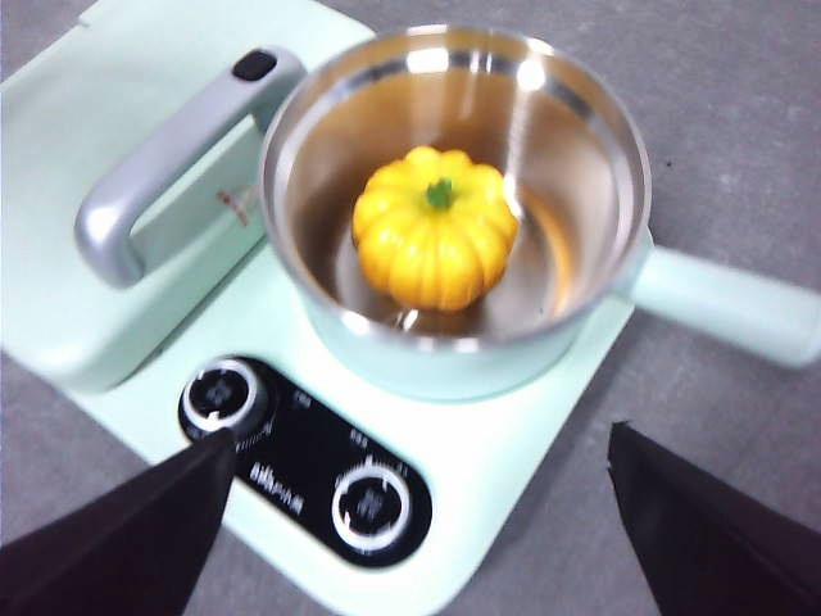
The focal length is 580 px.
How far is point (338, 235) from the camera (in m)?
0.288
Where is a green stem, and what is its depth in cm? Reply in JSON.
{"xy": [440, 194], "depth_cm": 26.0}
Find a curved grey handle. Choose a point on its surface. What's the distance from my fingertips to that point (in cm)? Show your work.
Where the fingertips would meet: pixel (425, 445), depth ~ 12.3 cm
Curved grey handle: pixel (167, 166), depth ~ 25.3 cm
Ahead = object depth - fingertip depth = 25.3 - 12.3 = 13.0 cm
Right of the fingertips ~ -11.1 cm
Down from the fingertips ~ -9.1 cm
Total distance = sqrt(ahead**2 + right**2 + down**2) = sqrt(13.0**2 + (-11.1)**2 + (-9.1)**2) = 19.4 cm
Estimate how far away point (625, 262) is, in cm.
21.0
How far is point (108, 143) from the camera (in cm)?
30.5
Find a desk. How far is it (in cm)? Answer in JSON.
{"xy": [744, 127], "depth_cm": 42.2}
